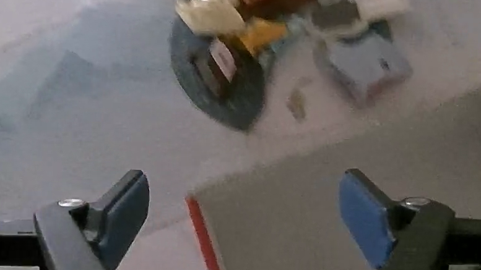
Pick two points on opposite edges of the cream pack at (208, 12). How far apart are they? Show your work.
Real size: about 6.0 cm
Endpoints: (179, 16), (237, 10)
Size in pixels = sqrt((237 - 179)^2 + (16 - 10)^2) = 58 px
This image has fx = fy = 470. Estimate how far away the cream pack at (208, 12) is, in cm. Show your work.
Distance = focal length * real size / size in pixels = 470 * 6.0 / 58 = 48.6 cm
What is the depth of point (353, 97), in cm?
46.1
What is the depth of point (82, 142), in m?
0.457
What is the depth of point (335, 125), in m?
0.446
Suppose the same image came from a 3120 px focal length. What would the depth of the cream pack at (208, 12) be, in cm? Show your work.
Distance = focal length * real size / size in pixels = 3120 * 6.0 / 58 = 322.8 cm
